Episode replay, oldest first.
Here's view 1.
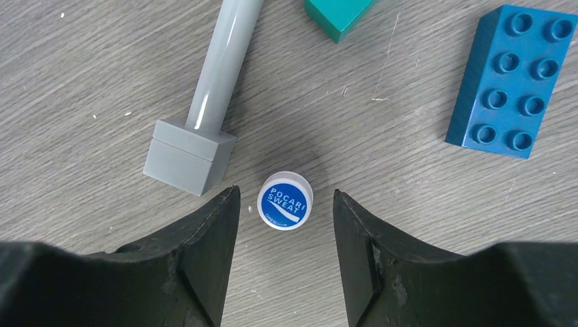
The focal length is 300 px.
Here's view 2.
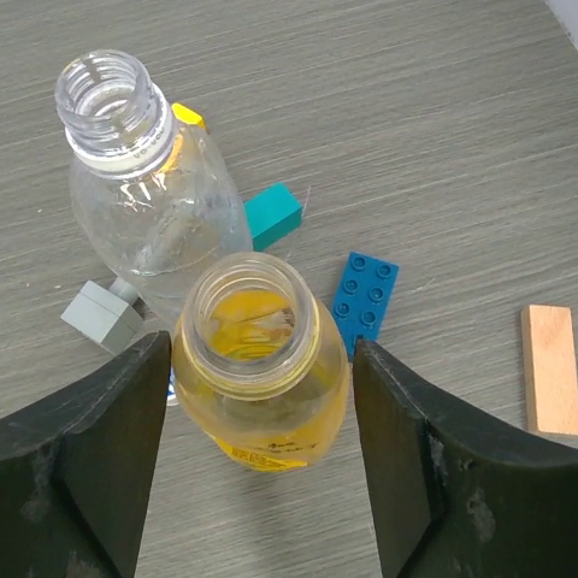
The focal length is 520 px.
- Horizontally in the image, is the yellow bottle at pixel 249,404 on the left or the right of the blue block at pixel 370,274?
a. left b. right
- a
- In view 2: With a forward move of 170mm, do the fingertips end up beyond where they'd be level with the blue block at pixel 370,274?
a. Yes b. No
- a
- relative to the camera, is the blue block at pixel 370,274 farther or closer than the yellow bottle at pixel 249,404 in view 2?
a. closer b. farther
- b
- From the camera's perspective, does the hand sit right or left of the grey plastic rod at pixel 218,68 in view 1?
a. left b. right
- b
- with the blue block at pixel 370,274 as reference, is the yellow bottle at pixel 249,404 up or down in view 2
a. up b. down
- b
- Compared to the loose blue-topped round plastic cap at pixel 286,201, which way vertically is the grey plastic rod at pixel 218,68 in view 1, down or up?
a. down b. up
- b
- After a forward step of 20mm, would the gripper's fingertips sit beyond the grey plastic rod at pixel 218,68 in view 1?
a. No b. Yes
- a
